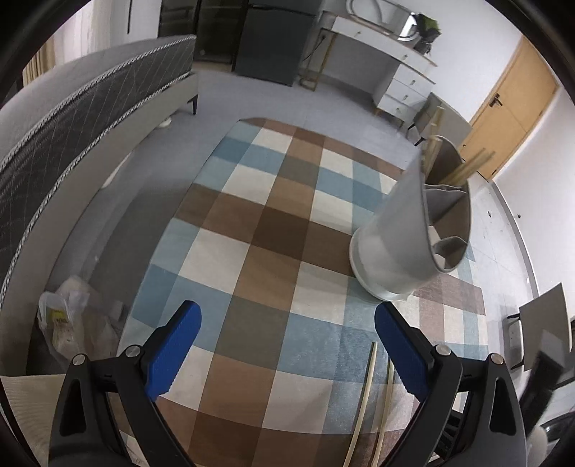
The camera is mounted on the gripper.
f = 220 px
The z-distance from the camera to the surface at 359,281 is 255 mm.
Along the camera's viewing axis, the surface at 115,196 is 602 mm out.
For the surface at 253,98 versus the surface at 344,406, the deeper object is the surface at 253,98.
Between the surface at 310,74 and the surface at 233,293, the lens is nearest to the surface at 233,293.
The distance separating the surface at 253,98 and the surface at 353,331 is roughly 1404 mm.
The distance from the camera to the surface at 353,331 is 233 mm.
